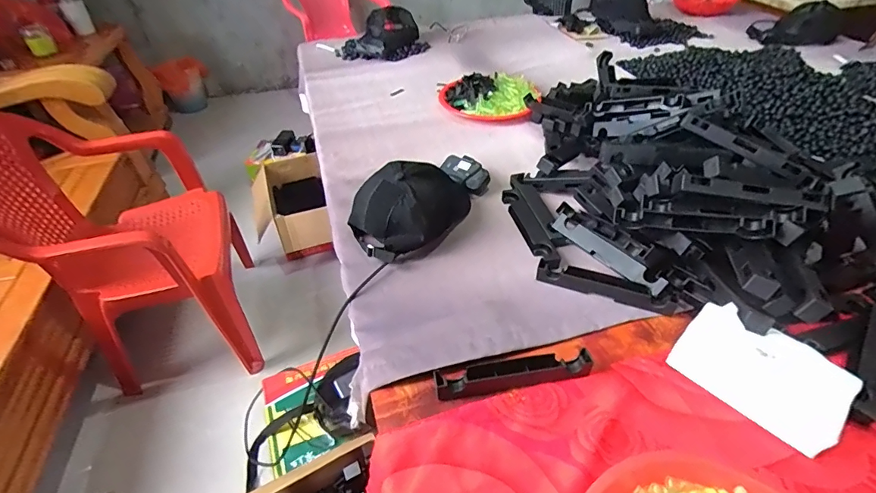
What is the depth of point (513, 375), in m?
0.535
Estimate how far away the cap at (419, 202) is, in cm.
77.1
